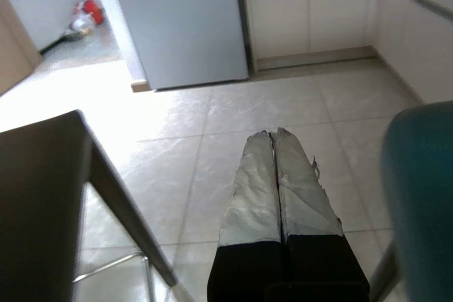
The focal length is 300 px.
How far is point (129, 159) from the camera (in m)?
1.35
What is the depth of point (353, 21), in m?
1.65
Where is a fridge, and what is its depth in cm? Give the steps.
Position in the image: (185, 35)
Endpoints: (133, 40), (247, 26)
Apparent span = √((247 - 133)² + (40 - 26)²) = 115 px
True span ≈ 66.2 cm
Depth = focal length × true span / apparent span = 300 × 66.2 / 115 = 172.7 cm
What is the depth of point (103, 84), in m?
2.05
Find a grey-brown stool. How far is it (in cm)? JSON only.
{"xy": [12, 208], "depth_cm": 32.0}
